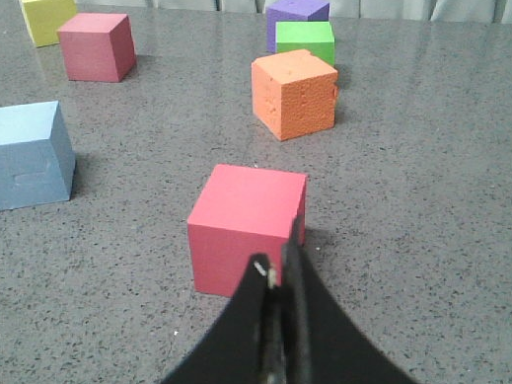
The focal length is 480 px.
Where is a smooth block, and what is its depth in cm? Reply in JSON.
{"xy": [15, 152], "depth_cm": 35.7}
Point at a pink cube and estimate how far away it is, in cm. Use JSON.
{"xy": [97, 39], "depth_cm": 53.8}
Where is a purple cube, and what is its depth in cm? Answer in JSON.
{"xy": [294, 7], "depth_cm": 60.0}
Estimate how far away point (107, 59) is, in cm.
55.1
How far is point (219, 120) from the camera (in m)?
0.494
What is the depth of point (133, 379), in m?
0.266
